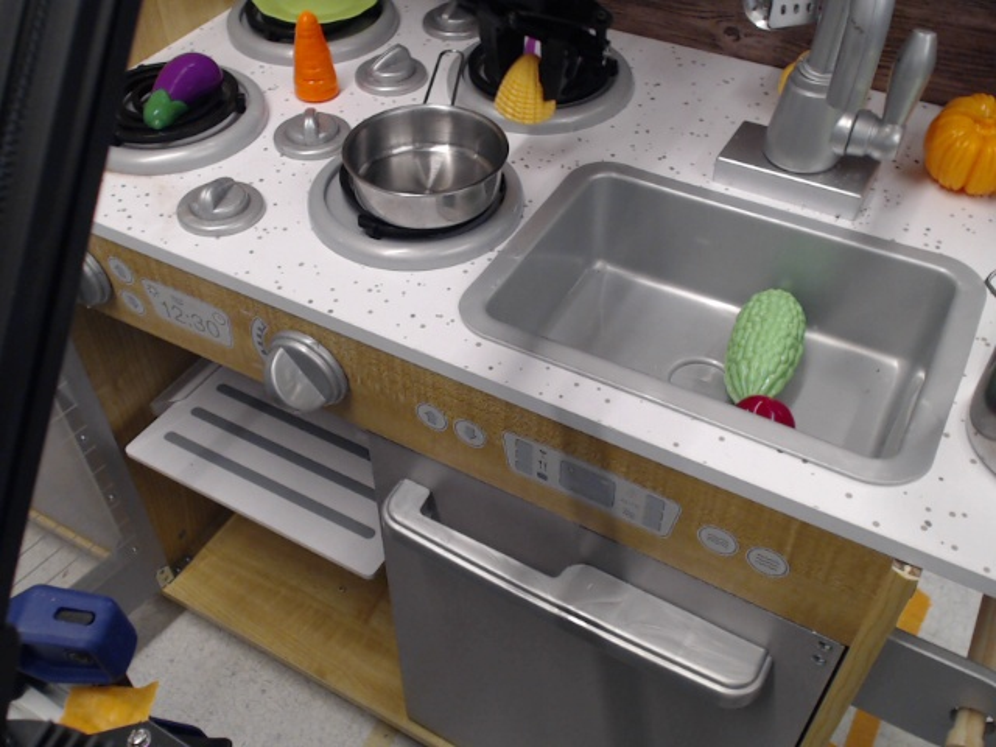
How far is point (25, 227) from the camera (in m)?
0.20
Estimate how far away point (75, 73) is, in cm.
20.5
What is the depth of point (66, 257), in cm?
21.5
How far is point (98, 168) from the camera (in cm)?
21.9
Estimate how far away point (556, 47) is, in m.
0.55
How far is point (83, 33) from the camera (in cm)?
20.5
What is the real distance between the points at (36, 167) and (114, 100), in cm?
2.7
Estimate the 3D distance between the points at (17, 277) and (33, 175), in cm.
2.2
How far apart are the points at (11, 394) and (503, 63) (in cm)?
45.2
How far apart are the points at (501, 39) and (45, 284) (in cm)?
42.7
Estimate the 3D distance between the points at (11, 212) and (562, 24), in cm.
41.3
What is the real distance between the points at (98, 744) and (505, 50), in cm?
46.0
